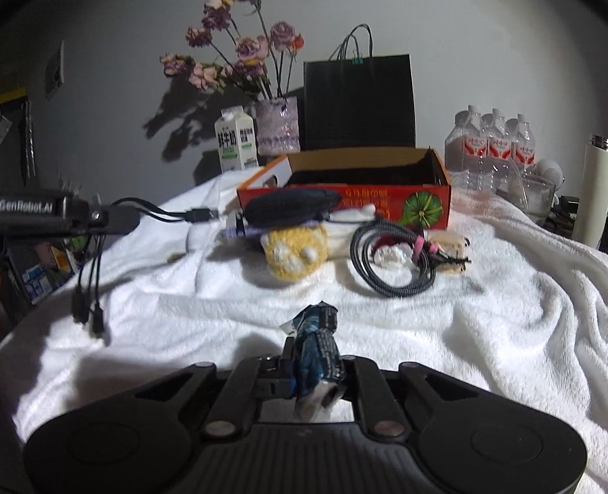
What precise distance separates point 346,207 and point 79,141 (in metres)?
1.67

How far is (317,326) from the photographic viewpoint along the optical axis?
107 millimetres

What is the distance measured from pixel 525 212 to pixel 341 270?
326mm

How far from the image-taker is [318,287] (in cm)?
27.7

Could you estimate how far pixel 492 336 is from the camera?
6.67 inches

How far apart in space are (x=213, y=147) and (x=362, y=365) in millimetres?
951

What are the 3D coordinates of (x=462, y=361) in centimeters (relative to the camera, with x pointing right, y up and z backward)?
(11.6, -8.1, -17.5)

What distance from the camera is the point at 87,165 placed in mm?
1254

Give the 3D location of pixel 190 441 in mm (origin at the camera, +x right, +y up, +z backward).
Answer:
(-24, -39, -46)

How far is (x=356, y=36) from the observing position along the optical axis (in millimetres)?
578

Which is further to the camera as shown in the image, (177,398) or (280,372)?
(280,372)

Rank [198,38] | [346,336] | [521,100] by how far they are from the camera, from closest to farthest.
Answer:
[346,336] → [521,100] → [198,38]

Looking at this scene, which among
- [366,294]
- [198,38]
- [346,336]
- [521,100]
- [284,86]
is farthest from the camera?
[284,86]

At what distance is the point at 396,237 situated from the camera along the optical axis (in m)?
0.29

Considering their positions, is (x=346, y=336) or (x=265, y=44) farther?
(x=265, y=44)

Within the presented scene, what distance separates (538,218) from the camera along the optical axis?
1.105ft

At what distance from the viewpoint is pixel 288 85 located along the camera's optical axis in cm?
70.3

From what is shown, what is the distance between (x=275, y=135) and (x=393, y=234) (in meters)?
0.48

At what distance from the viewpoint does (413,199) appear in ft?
1.23

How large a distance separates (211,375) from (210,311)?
0.604 ft

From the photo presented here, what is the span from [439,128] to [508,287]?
0.51m

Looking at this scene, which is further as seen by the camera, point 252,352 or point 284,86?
point 284,86

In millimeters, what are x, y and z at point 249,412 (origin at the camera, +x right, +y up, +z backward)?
(-13, -40, -61)
